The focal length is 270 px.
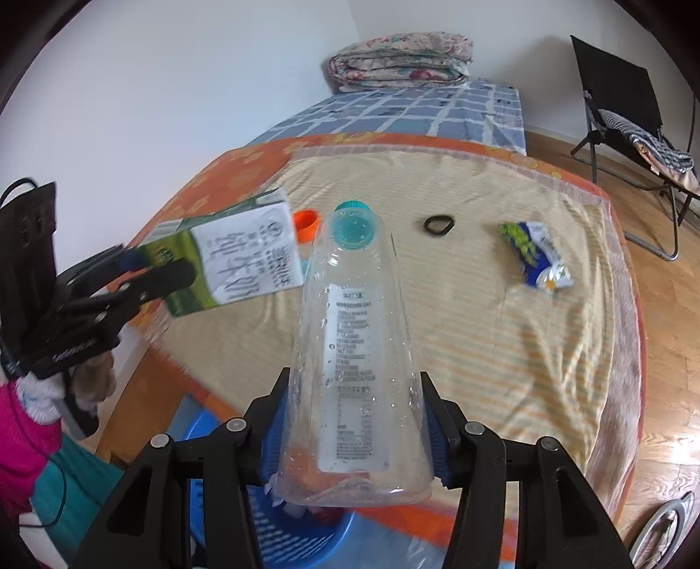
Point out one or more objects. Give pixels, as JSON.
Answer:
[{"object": "clear plastic bottle", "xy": [357, 363]}]

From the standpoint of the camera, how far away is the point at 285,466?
7.8 cm

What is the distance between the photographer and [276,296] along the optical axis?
0.998ft

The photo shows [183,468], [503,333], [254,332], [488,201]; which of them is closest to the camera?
[183,468]

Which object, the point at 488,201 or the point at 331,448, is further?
the point at 488,201

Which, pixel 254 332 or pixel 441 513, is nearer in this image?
pixel 441 513

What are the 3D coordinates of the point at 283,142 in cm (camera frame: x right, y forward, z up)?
(-20.4, 67.4, 47.6)

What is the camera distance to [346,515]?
0.21 meters

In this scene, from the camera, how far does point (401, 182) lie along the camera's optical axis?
38.5cm

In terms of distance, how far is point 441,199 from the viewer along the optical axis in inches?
13.62

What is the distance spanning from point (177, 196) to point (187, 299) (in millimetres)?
800

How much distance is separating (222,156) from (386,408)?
1050 millimetres

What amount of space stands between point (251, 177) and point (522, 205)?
57.3 cm

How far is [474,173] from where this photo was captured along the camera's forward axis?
1.216 feet

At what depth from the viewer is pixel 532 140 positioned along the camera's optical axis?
1.10 m

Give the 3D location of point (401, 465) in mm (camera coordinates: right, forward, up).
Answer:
(15, 72, -50)

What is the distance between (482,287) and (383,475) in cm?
23.6

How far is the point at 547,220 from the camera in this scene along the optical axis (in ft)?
0.95
